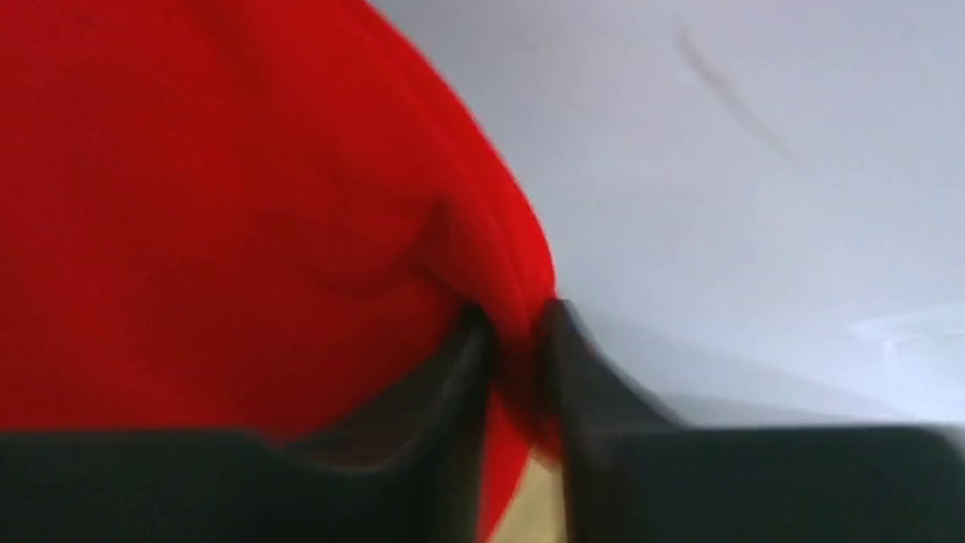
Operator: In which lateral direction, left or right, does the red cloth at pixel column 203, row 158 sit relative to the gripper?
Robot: left
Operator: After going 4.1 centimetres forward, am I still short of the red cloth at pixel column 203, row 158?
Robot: no
